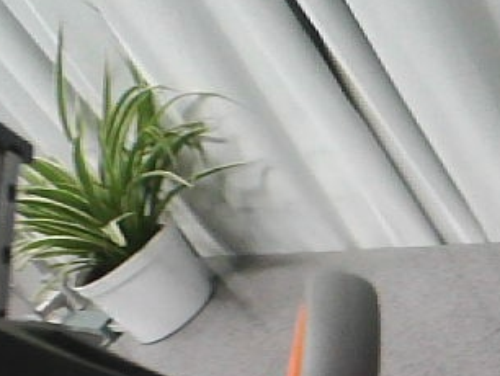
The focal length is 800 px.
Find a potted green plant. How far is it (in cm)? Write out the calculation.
Location: (95, 223)
Edge pixels: (96, 304), (157, 87)
Size in pixels = √((157 − 96)² + (304 − 87)²) = 225 px
Physical size ≈ 31.1 cm
Depth = focal length × physical size / size in pixels = 800 × 31.1 / 225 = 110.6 cm
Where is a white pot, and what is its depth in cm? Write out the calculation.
Location: (160, 286)
Edge pixels: (113, 318), (199, 257)
Size in pixels = √((199 − 113)² + (318 − 257)²) = 105 px
Physical size ≈ 15.0 cm
Depth = focal length × physical size / size in pixels = 800 × 15.0 / 105 = 114.3 cm
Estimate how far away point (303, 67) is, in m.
0.84
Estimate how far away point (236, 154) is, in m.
1.05
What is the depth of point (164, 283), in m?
1.12
